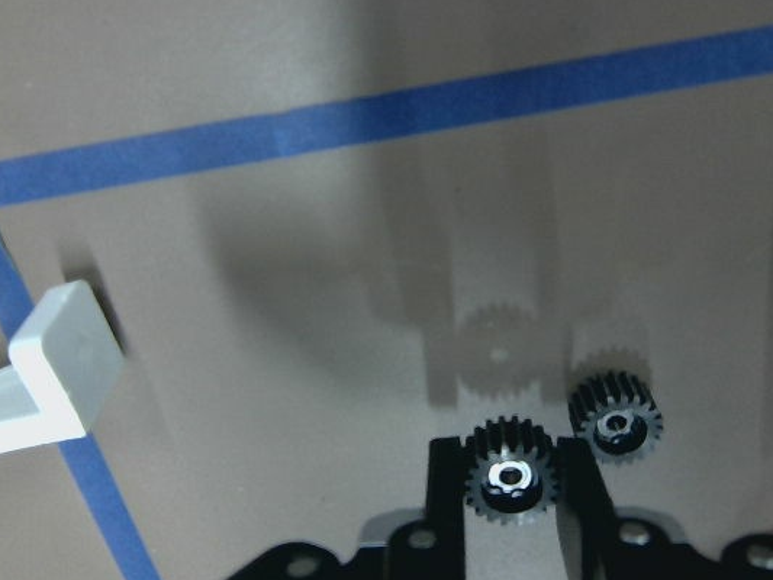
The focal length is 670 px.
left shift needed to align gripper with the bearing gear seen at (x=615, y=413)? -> Nope
